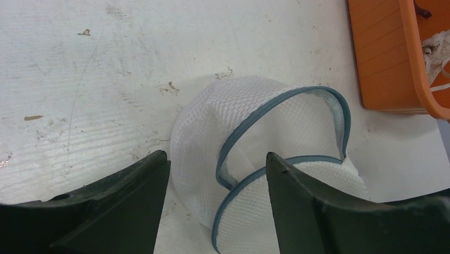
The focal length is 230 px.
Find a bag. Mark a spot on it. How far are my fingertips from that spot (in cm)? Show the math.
Where the fingertips would meet: pixel (215, 155), depth ≈ 14.9 cm
Bag: pixel (253, 116), depth ≈ 15.6 cm
Forward = object depth - fingertip depth = 15.6 - 14.9 = 0.7 cm
Right of the fingertips ≈ 2.5 cm
Down from the fingertips ≈ -2.6 cm
Straight-line distance = √(forward² + right² + down²) = √(0.7² + 2.5² + (-2.6)²) = 3.7 cm
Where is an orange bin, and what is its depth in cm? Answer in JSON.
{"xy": [391, 32], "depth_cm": 33.4}
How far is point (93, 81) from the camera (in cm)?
21.8
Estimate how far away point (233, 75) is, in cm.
29.0
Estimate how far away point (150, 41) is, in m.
0.248
